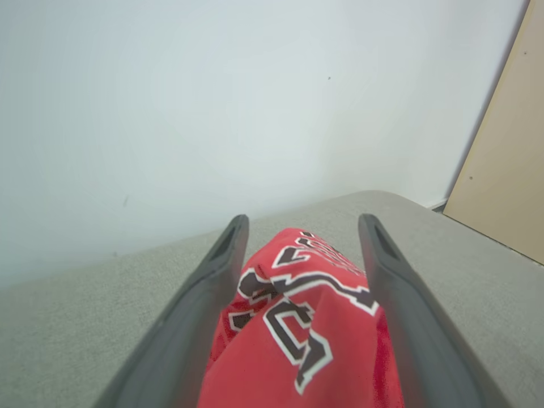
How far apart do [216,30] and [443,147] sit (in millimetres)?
922

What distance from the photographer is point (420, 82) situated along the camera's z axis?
71.0cm

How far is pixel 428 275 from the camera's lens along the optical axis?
319 mm

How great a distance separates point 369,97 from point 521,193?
730 mm

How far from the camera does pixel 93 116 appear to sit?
36.6cm

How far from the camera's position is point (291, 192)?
0.629 m

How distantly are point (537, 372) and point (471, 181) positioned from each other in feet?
3.238

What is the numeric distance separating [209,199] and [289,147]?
0.635 feet

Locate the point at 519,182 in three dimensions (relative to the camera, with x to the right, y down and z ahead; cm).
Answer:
(89.2, -8.2, 86.9)

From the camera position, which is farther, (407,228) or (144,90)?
(407,228)

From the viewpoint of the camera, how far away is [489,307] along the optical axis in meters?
0.283

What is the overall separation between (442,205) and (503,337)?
1.099 meters

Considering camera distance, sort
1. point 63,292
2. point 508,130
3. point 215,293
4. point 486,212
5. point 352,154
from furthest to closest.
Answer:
point 486,212 → point 508,130 → point 352,154 → point 63,292 → point 215,293

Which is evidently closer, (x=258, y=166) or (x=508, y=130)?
(x=258, y=166)

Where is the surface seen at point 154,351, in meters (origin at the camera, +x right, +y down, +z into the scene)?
(-0.026, 0.032, 0.060)

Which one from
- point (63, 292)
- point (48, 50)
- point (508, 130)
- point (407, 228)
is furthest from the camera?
point (508, 130)

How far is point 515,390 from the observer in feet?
0.648

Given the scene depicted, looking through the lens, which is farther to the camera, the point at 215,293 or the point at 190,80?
the point at 190,80

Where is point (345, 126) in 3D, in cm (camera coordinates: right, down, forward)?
(17.4, -18.4, 63.2)

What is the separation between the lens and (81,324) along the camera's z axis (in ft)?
0.770

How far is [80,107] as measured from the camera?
0.354 meters

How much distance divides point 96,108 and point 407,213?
515mm

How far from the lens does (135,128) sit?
39.9cm
